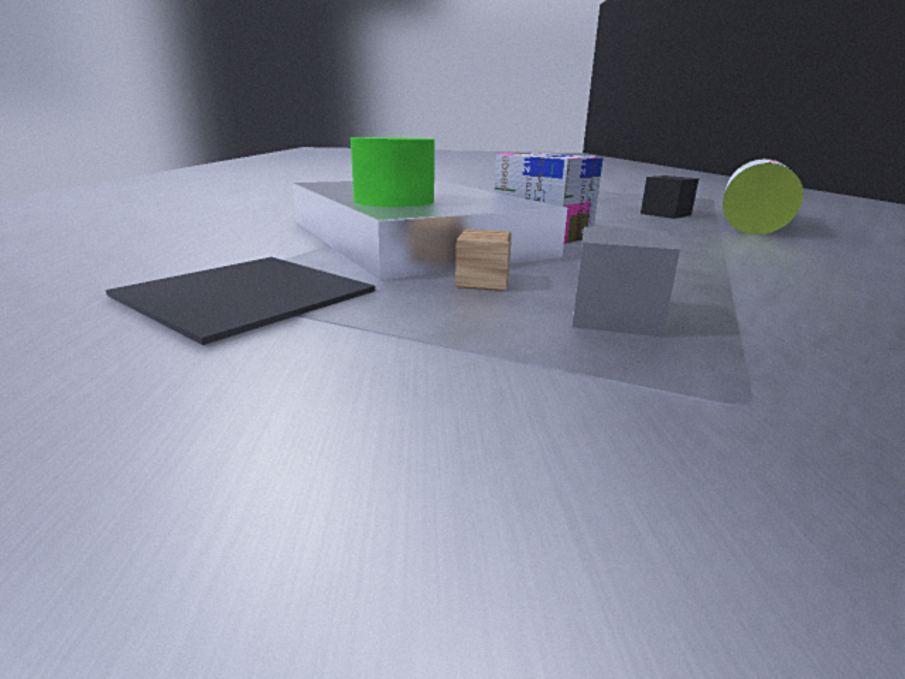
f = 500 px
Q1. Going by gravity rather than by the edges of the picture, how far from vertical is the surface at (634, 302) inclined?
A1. 0°.

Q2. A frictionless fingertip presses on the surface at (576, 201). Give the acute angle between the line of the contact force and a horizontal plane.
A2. 0°.

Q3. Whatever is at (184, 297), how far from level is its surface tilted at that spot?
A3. 0°.

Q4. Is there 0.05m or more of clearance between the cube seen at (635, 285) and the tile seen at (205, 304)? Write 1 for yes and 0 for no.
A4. 1

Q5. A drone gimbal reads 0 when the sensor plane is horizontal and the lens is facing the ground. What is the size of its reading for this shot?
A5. 67°.

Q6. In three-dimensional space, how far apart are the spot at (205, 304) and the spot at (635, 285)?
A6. 0.18m.

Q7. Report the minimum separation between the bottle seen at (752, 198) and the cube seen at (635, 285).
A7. 0.25m.

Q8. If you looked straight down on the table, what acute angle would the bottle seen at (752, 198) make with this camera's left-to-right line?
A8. 62°.

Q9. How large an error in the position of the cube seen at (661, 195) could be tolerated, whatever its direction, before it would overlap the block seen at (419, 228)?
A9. 0.20m.

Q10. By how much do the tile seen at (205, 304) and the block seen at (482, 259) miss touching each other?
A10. 0.04m.

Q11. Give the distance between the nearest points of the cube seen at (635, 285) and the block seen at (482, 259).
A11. 0.03m.

